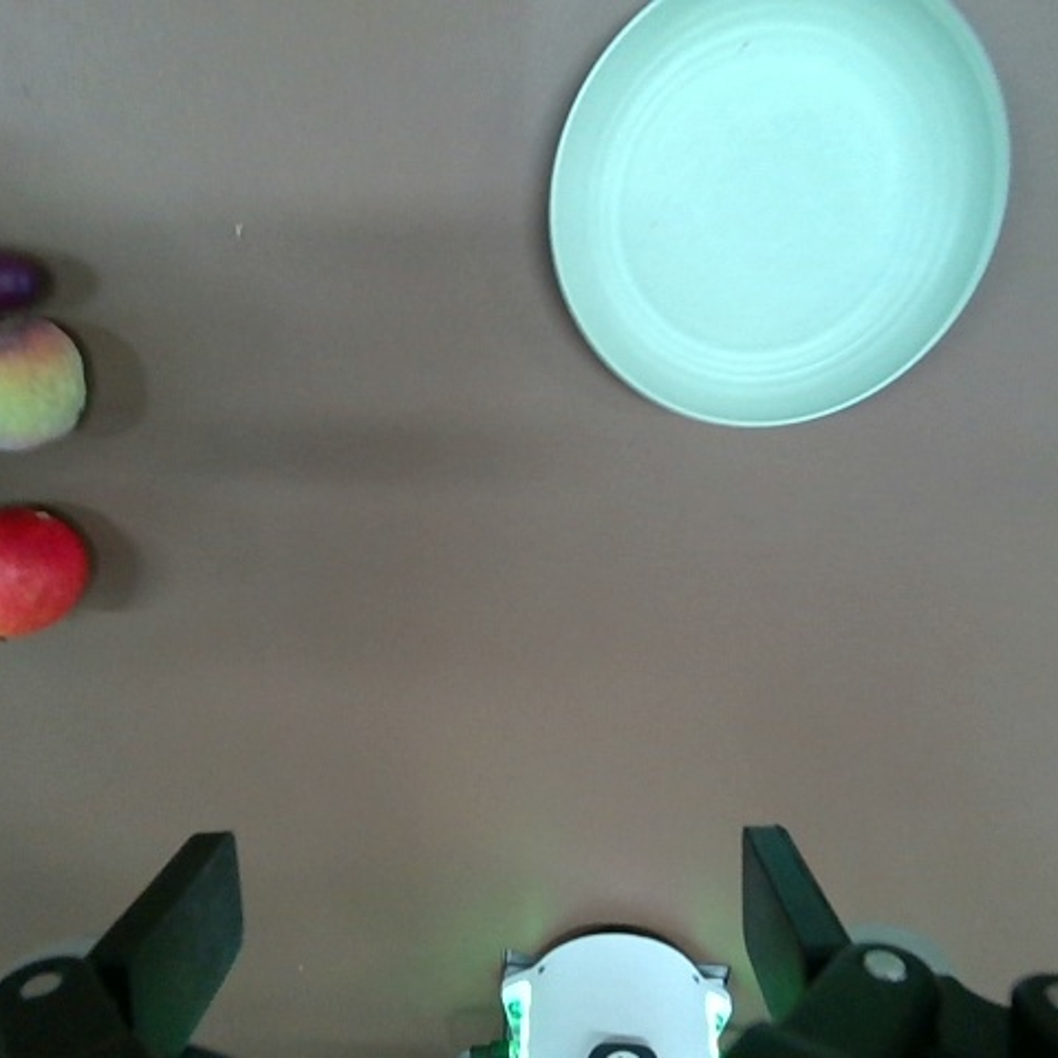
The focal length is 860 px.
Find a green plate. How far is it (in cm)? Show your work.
Location: (779, 177)
Edges: (549, 212), (1003, 212)
Apparent size = 1003 - 549 = 454 px
True size ≈ 22.4 cm
Distance = focal length * true size / apparent size = 860 * 22.4 / 454 = 42.4 cm
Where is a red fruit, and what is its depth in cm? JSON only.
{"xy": [16, 571], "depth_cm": 49.7}
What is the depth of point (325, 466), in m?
0.519
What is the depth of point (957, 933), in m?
0.659
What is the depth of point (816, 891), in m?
0.124
